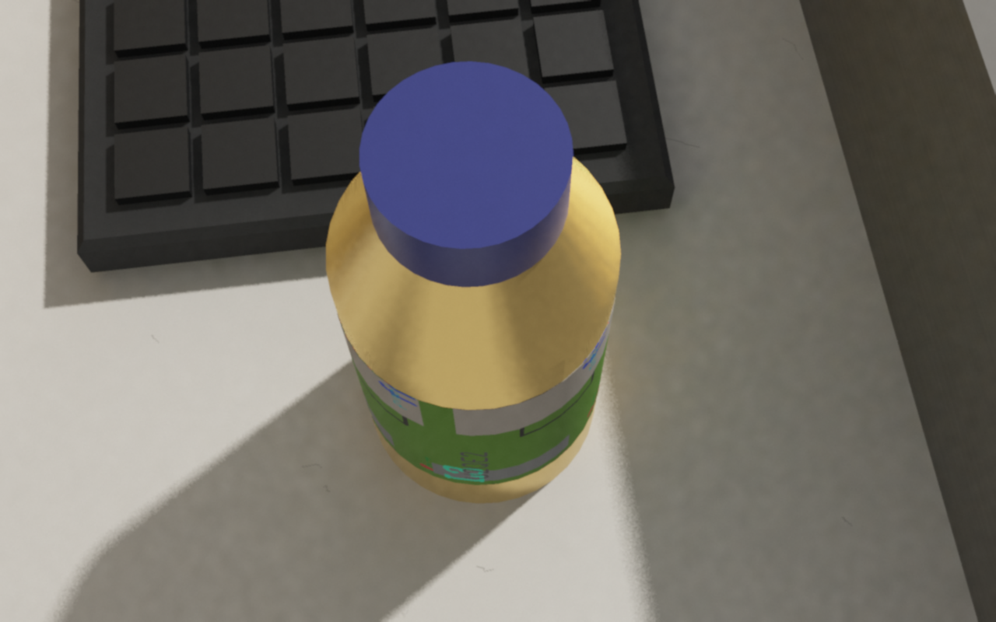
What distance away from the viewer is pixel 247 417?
275 millimetres

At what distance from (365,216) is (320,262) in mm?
95

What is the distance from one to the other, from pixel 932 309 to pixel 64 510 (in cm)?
18.2

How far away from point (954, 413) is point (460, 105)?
0.128m

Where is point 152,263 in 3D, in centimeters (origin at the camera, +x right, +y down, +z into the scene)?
(-7.7, -1.1, 28.5)

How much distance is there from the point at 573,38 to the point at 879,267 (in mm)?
85

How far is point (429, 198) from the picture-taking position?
0.178 metres

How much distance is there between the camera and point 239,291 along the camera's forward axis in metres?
0.286

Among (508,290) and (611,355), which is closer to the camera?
(508,290)

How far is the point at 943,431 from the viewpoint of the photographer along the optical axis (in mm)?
260

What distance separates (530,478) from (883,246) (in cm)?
9.4

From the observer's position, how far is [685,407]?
0.274m

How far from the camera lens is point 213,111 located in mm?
284

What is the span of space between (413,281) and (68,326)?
12.5 cm

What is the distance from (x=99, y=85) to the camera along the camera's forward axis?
0.954 feet

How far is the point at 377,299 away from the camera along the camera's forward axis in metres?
0.197

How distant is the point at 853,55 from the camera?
0.282 m

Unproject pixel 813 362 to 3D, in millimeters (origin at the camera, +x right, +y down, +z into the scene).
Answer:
(68, 11, 278)

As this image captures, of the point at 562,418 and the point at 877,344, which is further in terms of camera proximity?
the point at 877,344

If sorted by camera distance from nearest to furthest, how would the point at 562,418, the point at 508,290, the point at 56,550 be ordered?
1. the point at 508,290
2. the point at 562,418
3. the point at 56,550

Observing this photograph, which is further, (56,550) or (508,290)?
(56,550)

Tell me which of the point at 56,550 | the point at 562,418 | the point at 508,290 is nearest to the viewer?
the point at 508,290

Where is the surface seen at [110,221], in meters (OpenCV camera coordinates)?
(-0.083, -0.019, 0.277)
